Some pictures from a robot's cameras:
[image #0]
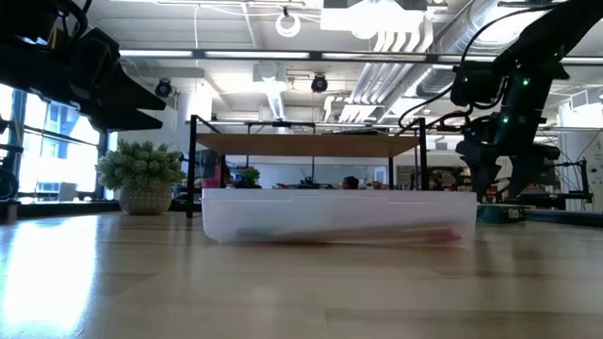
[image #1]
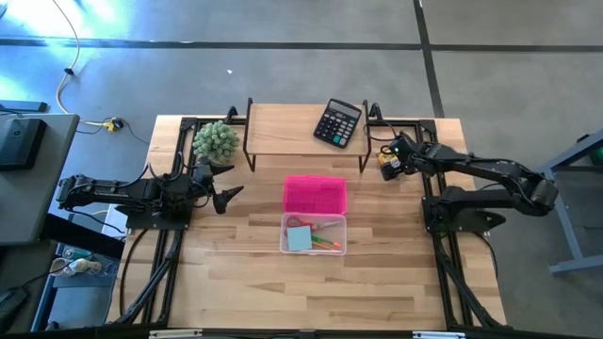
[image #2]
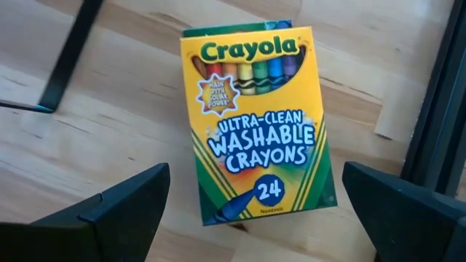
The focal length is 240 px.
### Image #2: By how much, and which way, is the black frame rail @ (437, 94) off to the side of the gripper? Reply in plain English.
That's 4.9 inches to the right.

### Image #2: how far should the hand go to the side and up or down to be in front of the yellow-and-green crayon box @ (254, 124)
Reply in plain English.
Needs 0.1 inches to the left and 0.6 inches up to point at the yellow-and-green crayon box @ (254, 124).

